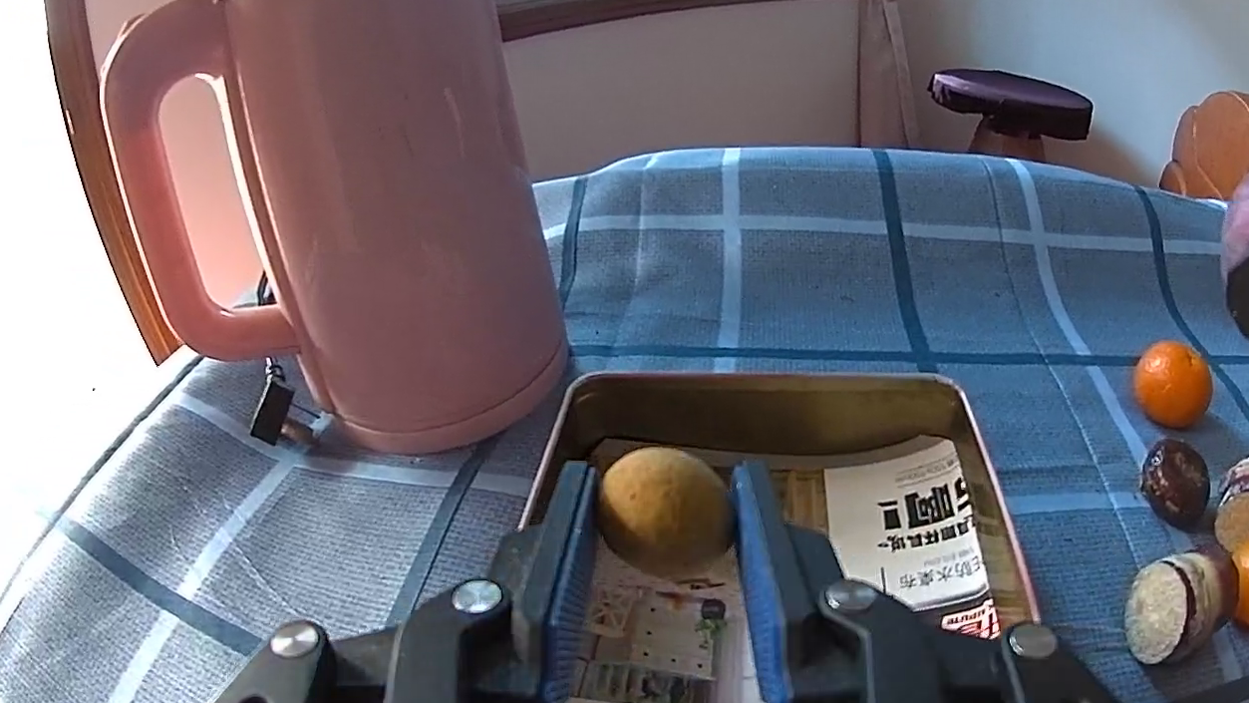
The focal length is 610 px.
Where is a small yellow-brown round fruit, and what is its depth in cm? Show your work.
Pixel: (665, 508)
Opposite edges: (660, 579), (670, 447)
Apparent size = √((670 − 660)² + (579 − 447)²) = 132 px
Real size ≈ 2.5 cm
Depth = focal length × real size / apparent size = 610 × 2.5 / 132 = 11.6 cm
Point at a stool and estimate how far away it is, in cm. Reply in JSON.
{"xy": [1011, 108], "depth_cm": 165.2}
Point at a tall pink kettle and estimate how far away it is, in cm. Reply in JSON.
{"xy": [382, 183], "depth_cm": 21.6}
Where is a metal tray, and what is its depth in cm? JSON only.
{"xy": [972, 446], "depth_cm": 19.4}
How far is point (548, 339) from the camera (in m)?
0.302
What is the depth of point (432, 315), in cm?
24.7
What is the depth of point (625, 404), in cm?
24.1
